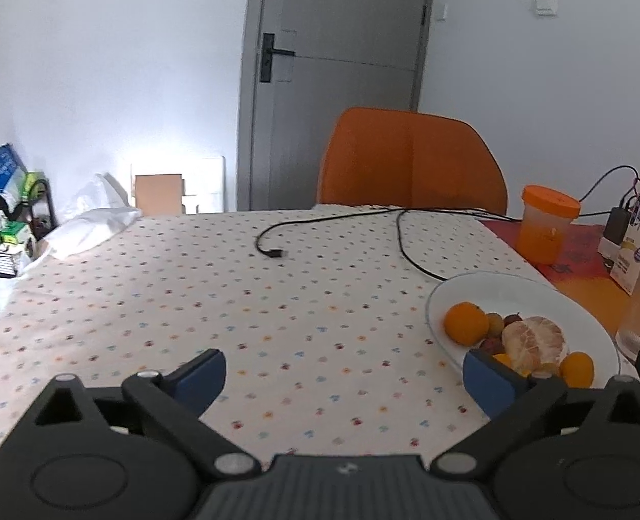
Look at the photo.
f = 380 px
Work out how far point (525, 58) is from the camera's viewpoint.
About 100.7 cm.
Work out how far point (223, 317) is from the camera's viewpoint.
About 36.6 cm.
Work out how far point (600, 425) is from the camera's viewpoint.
About 5.8 cm.
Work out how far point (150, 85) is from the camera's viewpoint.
About 146.0 cm.
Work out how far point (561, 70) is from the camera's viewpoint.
About 87.1 cm.
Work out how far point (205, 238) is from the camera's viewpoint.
About 51.6 cm.
